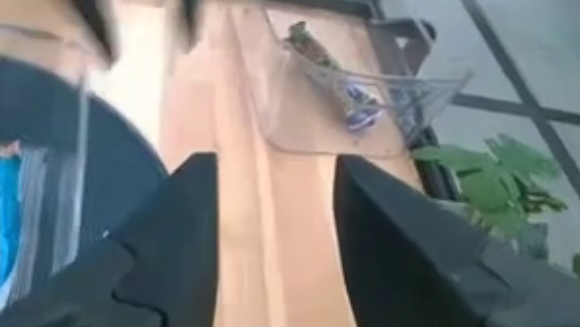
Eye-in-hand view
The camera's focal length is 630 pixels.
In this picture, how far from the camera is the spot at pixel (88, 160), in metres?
About 0.486 m.

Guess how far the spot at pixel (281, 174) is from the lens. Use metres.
About 0.547 m.

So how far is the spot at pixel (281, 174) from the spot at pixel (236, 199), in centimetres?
About 5.3 cm.

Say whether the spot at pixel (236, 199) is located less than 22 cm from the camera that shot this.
Nope.

